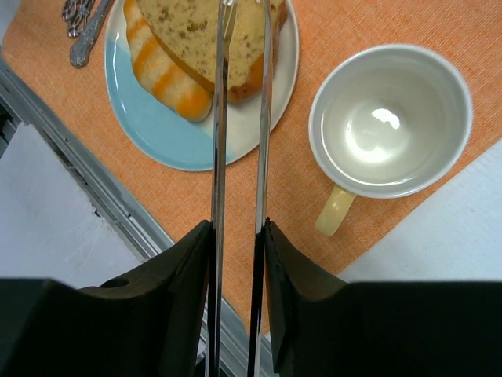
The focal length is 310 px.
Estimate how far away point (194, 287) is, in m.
0.10
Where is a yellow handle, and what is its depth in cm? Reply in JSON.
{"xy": [337, 206], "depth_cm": 18.6}
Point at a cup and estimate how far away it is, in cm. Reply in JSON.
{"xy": [391, 117], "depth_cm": 24.1}
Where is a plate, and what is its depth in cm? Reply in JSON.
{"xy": [178, 143], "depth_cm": 31.5}
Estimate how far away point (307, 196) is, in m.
0.28
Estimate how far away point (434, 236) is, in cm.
25.7
